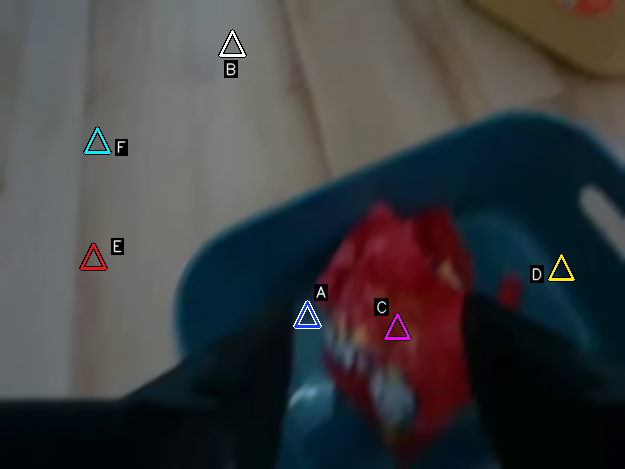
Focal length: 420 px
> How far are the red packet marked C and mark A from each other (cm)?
My estimate is 5.6 centimeters.
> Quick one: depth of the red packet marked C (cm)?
Roughly 13.9 centimeters.
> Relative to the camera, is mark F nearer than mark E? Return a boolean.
False
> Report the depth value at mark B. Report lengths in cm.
I'd say 27.4 centimeters.
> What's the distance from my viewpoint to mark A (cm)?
The camera is 18.5 centimeters from mark A.
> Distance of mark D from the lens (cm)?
17.7 centimeters from the camera.
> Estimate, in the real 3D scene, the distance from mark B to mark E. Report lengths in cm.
Roughly 15.7 centimeters in a straight line.
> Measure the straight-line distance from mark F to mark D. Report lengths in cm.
Just about 25.7 centimeters.
